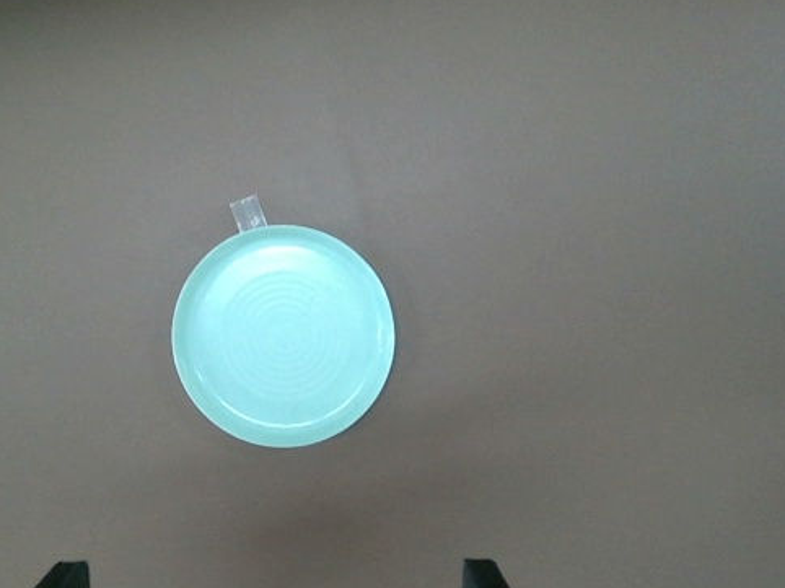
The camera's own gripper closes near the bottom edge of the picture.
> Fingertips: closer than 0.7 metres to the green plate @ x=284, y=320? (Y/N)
Y
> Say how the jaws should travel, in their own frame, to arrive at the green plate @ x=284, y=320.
0.017 metres left, 0.044 metres up and 0.367 metres forward
